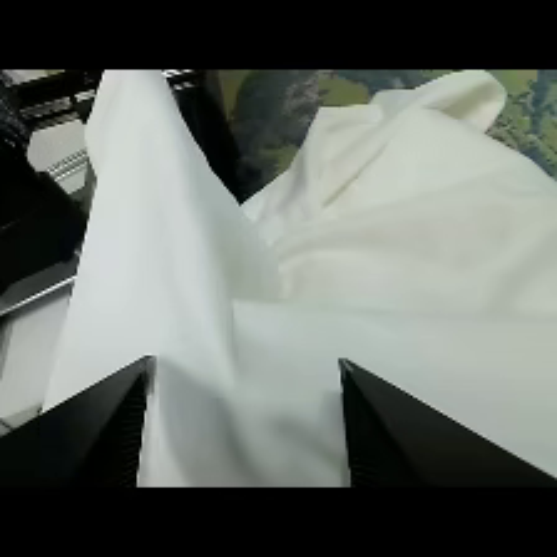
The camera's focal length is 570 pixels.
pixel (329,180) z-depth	557 millimetres
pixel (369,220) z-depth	486 millimetres
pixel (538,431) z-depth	330 millimetres
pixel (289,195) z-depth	573 millimetres
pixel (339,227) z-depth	498 millimetres
